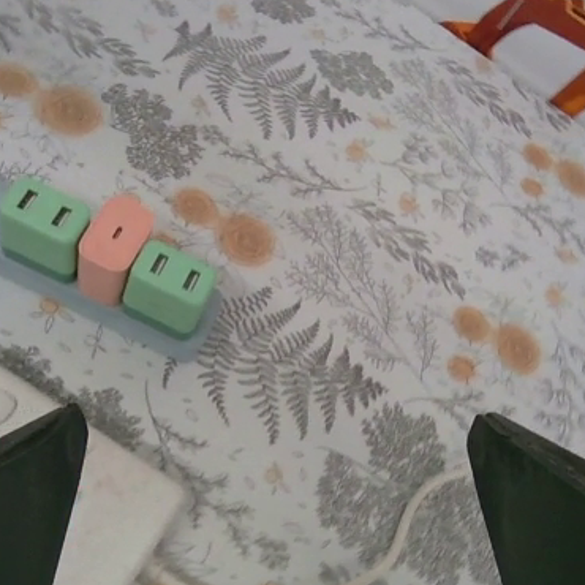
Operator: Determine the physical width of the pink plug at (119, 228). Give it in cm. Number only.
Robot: 2.7
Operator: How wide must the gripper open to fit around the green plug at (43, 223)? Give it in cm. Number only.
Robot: 3.9
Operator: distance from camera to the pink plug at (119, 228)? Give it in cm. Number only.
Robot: 31.8
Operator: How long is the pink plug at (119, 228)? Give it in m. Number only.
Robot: 0.059
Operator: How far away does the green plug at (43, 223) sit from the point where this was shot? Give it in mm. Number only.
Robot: 302
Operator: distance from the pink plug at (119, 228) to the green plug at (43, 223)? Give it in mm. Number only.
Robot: 37
